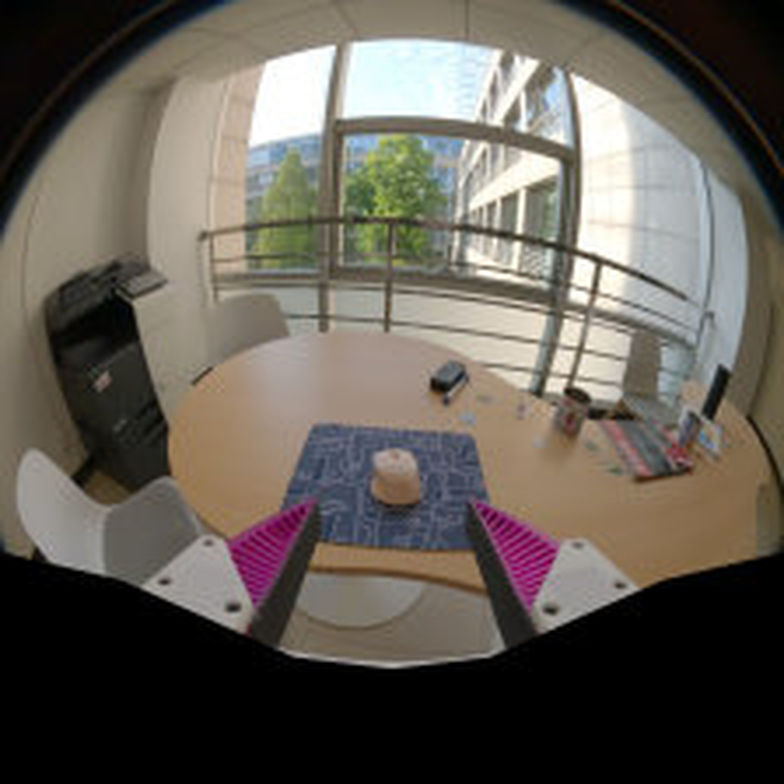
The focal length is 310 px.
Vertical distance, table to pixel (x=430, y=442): 0 mm
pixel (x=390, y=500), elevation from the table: 18 mm
